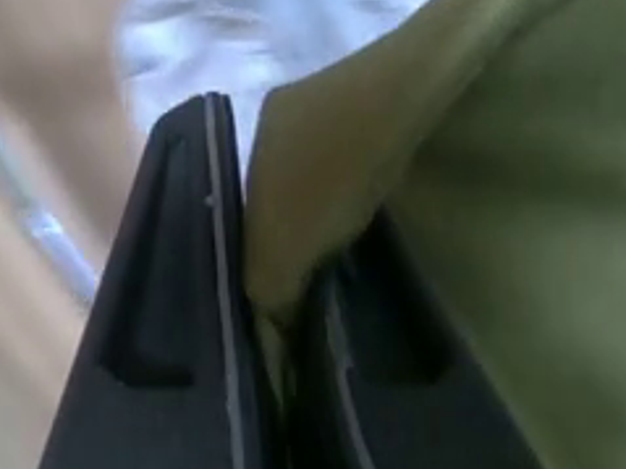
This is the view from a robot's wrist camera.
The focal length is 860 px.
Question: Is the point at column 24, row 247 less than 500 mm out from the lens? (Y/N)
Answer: N

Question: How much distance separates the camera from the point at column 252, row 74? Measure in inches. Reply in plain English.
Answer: The estimated depth of the point at column 252, row 74 from the camera is 20.9 in.

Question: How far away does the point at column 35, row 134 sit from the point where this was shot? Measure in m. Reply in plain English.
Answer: Along the camera's viewing axis, the point at column 35, row 134 is 0.724 m out.

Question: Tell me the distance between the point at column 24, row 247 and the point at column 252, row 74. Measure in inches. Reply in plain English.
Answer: The direct distance between the point at column 24, row 247 and the point at column 252, row 74 works out to 14.6 in.

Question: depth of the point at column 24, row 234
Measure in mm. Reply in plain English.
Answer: The camera is separated from the point at column 24, row 234 by 778 mm.

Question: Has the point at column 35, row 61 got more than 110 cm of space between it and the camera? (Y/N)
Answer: N

